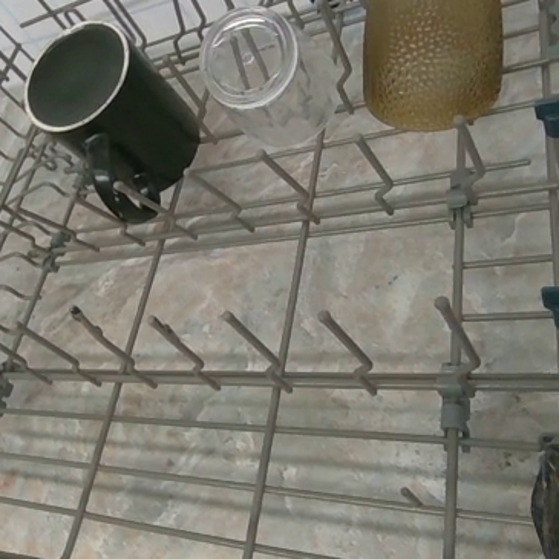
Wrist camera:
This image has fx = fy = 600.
If the box drawn around the amber tumbler at 434,23 is expanded until it covers the black mug at 109,101 too, which vertical edge of the box stays where it was, the left or right one?
=> right
In a left-right flipped copy of this image, is the amber tumbler at 434,23 to the left or right of the gripper?
=> left
